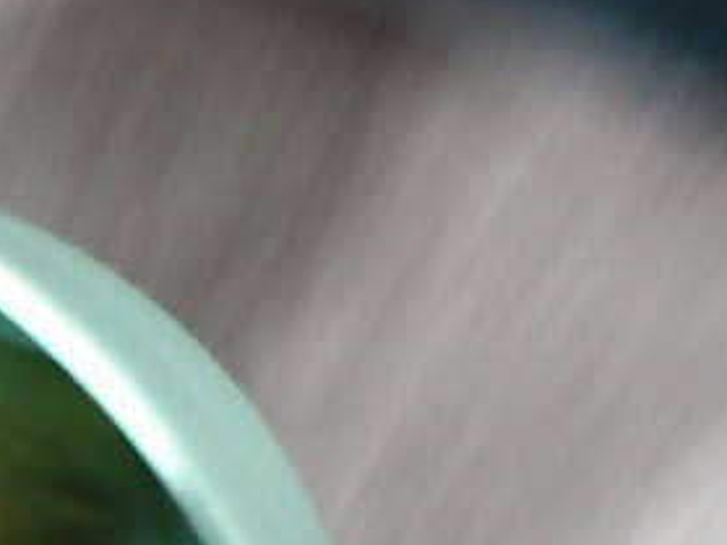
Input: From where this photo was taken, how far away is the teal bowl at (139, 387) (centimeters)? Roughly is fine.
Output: 9
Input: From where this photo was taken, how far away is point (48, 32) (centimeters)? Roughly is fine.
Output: 16
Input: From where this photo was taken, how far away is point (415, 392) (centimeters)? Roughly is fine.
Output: 16
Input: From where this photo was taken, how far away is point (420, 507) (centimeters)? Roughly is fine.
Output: 16
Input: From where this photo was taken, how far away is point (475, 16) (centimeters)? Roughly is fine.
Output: 15
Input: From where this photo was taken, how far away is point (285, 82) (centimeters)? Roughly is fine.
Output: 15
